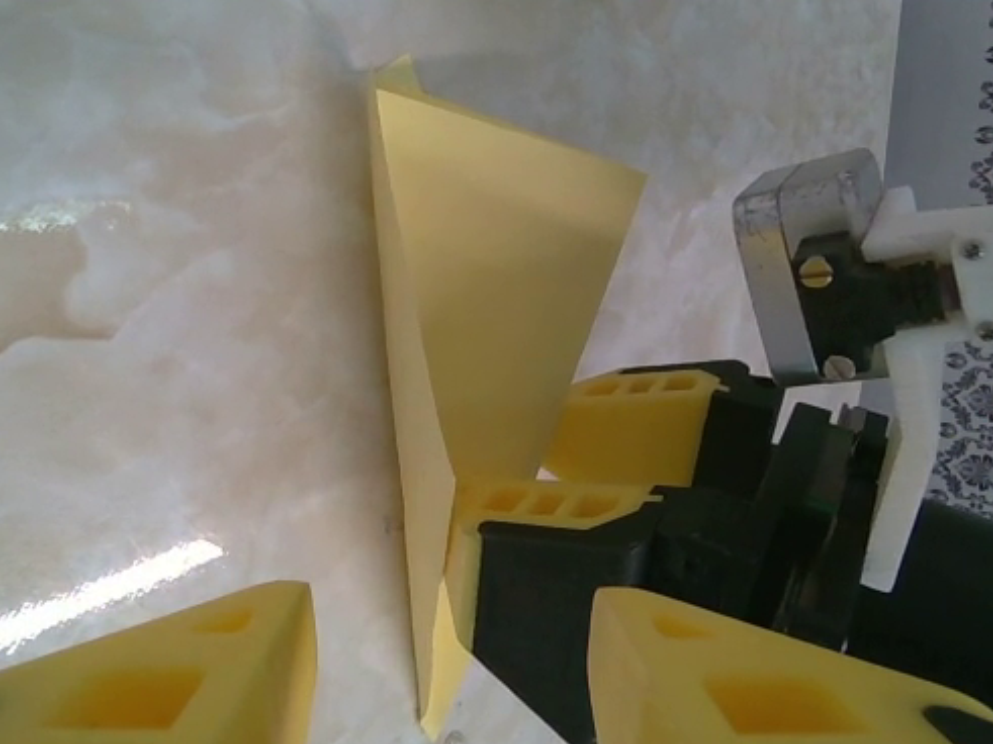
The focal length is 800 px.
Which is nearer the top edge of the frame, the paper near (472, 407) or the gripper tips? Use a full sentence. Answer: The paper near (472, 407) is closer to the top edge than the gripper tips.
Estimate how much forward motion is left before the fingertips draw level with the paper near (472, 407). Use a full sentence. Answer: The gripper's remaining advance to be level with the paper near (472, 407) is 4.6 in.
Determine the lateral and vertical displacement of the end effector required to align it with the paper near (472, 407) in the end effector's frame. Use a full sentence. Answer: The sideways and vertical offset from the gripper's axis to the paper near (472, 407) is 0.2 in right and 1.6 in down.
